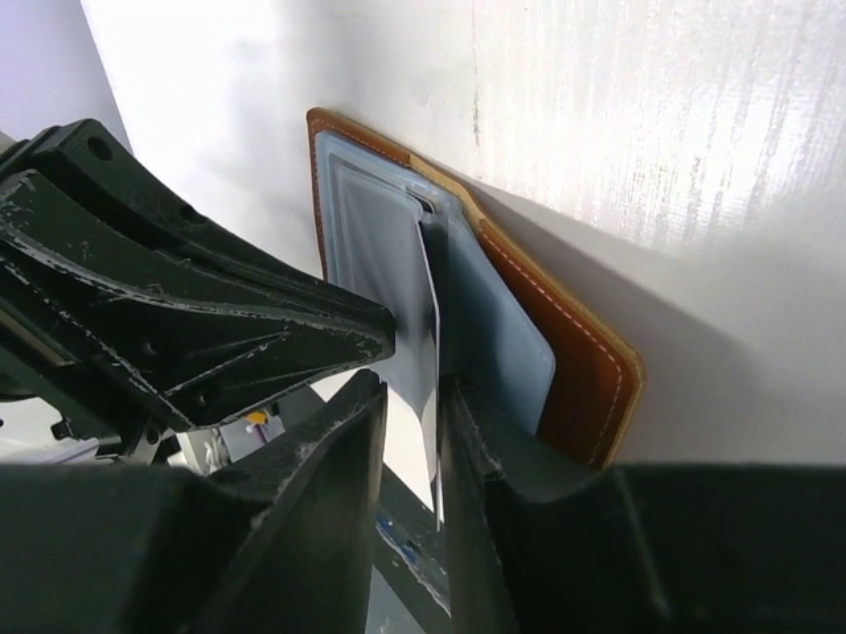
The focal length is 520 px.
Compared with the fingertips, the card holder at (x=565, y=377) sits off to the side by 3.7 cm right.
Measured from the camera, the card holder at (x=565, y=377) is 12.2 cm away.
